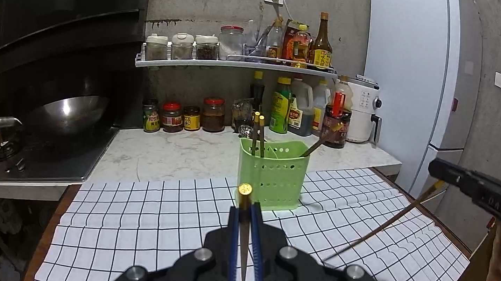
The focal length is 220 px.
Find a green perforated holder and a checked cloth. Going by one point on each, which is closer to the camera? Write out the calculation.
Green perforated holder: pixel (272, 176), depth ≈ 42.1 cm
Checked cloth: pixel (138, 222), depth ≈ 37.0 cm
Depths: 37.0 < 42.1
Closer to the camera: checked cloth
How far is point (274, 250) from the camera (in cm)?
8.4
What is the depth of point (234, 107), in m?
0.850
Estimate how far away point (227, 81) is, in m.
0.855
